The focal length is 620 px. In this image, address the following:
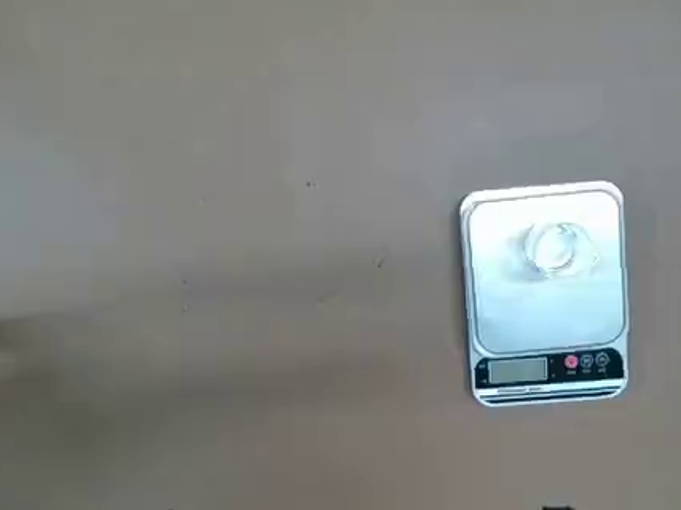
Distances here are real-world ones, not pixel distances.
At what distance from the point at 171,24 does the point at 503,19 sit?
11.87 inches

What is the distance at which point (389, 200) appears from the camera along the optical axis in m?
0.583

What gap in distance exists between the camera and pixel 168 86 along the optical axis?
0.598m

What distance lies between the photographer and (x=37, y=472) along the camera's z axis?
648 mm

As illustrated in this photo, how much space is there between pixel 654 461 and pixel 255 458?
0.398 m

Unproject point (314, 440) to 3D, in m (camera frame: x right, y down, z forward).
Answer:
(-0.025, 0.186, 0.611)

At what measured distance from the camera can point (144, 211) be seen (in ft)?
2.008

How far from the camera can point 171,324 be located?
619 millimetres

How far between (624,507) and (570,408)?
0.390 ft

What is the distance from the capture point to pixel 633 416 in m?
0.570

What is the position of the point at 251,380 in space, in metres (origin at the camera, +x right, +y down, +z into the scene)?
(-0.087, 0.124, 0.614)

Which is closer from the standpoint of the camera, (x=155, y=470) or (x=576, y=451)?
(x=576, y=451)

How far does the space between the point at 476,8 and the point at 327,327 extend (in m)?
0.324

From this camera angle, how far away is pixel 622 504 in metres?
0.578

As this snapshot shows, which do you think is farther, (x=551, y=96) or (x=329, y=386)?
(x=329, y=386)

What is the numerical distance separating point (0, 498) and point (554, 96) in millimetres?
683

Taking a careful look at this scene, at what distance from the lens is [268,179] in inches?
23.44

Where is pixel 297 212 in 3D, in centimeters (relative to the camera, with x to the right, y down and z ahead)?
(-4.0, -3.9, 59.5)

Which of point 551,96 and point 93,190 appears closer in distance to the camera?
point 551,96

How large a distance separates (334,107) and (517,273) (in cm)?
22.7

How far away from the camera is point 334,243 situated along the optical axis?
59.3 centimetres
